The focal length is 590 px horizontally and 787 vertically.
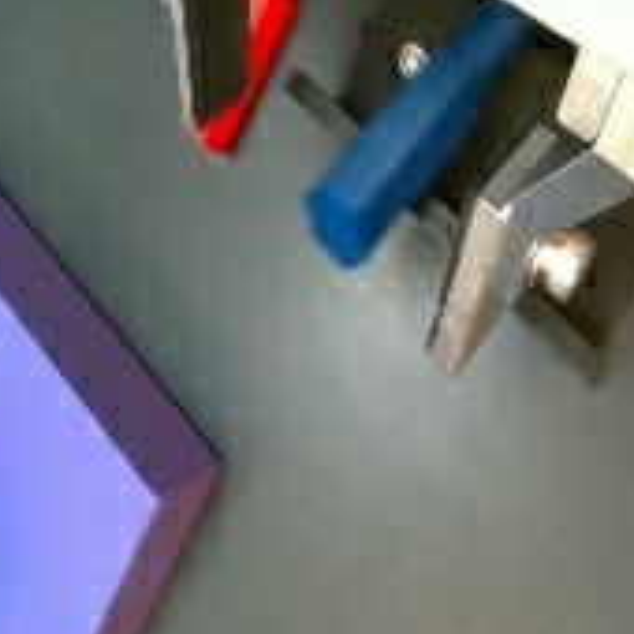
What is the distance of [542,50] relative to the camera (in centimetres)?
20.8

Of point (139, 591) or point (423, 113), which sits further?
point (139, 591)

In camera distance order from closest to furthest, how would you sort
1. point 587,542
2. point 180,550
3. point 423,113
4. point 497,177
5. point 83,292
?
point 497,177, point 423,113, point 587,542, point 180,550, point 83,292

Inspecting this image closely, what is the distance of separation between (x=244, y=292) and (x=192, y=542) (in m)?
0.093

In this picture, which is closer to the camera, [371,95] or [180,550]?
[371,95]

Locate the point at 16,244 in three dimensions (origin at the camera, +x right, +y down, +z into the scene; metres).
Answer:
(-0.147, -0.027, 0.278)

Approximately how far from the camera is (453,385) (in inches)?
9.05

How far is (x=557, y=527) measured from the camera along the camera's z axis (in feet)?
0.716

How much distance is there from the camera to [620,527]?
0.211 meters

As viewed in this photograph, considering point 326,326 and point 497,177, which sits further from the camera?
point 326,326

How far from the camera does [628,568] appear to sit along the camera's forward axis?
210 mm

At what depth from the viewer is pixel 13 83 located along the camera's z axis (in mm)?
303

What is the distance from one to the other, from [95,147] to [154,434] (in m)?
0.118

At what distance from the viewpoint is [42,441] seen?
23.3 centimetres

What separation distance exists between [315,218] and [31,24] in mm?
220

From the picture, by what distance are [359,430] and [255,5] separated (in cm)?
13.6

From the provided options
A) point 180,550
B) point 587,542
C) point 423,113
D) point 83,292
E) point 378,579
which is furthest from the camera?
point 83,292

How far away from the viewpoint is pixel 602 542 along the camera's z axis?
0.213 meters

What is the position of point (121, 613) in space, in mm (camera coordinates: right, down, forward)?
(-83, 94, 242)

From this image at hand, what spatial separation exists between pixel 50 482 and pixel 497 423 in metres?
0.179

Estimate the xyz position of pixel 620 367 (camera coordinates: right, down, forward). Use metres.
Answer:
(0.107, 0.013, 0.210)

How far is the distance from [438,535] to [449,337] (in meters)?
0.120

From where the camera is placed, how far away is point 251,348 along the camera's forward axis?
25.9 centimetres
